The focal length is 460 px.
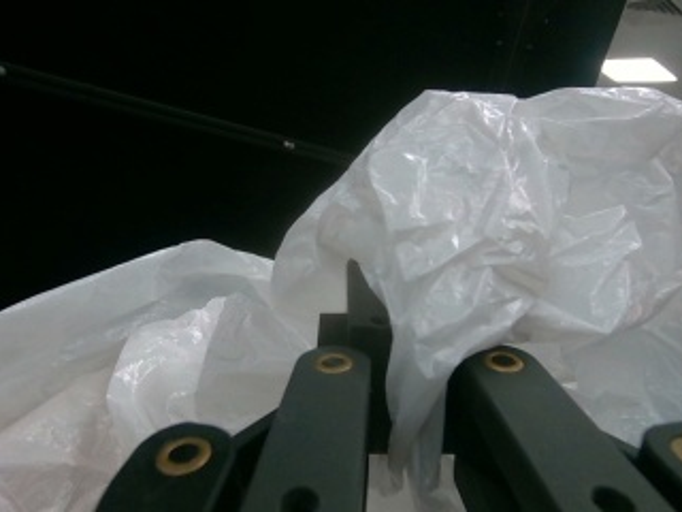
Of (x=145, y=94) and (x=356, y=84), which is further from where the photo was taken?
(x=356, y=84)

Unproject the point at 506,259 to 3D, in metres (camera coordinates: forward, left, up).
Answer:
(0.078, -0.028, -0.001)

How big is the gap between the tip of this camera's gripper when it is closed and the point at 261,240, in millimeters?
1172

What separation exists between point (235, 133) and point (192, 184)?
159mm

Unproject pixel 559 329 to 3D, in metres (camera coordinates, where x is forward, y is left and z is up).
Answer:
(0.080, -0.038, -0.013)

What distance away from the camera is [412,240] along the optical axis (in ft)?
0.273

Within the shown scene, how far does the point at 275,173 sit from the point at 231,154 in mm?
130

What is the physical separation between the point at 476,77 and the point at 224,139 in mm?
821

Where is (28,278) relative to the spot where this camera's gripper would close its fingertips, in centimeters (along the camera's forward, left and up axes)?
(90.6, 69.4, -4.3)

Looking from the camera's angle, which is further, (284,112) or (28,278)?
(284,112)

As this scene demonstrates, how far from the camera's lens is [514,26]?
1.400m

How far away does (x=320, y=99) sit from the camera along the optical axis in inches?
47.32

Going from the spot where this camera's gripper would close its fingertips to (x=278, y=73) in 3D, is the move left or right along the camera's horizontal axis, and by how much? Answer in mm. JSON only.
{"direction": "left", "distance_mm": 161}

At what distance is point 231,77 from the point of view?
41.87 inches

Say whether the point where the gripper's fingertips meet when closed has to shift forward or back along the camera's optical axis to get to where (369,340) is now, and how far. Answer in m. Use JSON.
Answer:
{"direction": "back", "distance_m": 0.032}

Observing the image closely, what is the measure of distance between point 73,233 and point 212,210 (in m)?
0.308

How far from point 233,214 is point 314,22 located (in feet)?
1.668

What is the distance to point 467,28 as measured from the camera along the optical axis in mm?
1353

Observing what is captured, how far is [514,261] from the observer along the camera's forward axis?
78 millimetres

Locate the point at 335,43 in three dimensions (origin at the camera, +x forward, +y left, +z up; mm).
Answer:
(1163, 13, 534)

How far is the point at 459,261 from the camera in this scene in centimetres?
7.8

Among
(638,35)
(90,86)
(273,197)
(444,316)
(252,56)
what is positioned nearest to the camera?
(444,316)

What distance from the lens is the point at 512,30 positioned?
1.408m

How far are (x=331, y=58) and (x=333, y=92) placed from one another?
83 mm

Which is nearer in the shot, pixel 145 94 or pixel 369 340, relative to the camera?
pixel 369 340

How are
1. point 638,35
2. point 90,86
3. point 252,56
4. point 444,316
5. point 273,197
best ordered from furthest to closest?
point 638,35 → point 273,197 → point 252,56 → point 90,86 → point 444,316

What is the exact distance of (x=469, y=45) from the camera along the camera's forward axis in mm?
1380
